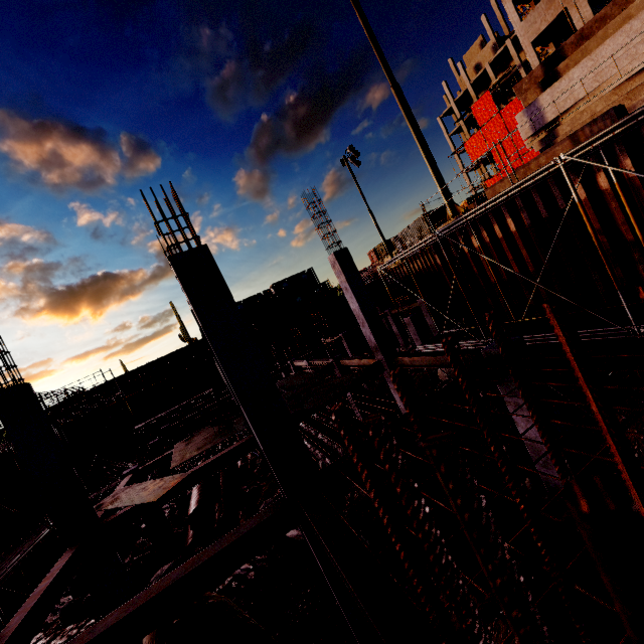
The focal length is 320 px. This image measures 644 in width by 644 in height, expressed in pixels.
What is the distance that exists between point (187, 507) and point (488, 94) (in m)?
67.3

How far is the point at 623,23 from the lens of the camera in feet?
29.3

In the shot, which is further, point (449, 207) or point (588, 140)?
point (449, 207)

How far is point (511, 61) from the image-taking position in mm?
52531

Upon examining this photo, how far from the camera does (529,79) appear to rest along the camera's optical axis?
1124 cm

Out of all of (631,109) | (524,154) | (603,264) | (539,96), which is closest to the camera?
(603,264)

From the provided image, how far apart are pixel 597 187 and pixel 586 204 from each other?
0.41 m

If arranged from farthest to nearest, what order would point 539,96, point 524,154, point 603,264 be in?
point 524,154
point 539,96
point 603,264

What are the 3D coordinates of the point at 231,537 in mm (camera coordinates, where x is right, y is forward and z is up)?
(-1334, 4770, -3197)

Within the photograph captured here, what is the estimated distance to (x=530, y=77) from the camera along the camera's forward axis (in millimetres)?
11195

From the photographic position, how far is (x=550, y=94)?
10406mm

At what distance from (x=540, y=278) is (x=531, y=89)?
6884 millimetres

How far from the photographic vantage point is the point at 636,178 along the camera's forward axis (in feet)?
23.2

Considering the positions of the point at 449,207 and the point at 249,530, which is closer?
the point at 249,530

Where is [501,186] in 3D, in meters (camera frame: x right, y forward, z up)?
(6.19, 11.10, 4.67)

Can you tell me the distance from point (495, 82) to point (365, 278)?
36189 millimetres

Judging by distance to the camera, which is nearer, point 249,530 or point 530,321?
point 249,530

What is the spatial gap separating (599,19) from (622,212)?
665cm

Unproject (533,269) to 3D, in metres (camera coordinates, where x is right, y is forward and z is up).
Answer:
(6.52, 9.91, 1.63)

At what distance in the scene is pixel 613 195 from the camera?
754 centimetres

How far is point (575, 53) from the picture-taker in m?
9.96

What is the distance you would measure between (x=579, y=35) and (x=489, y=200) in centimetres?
674

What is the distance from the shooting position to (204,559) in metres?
4.54
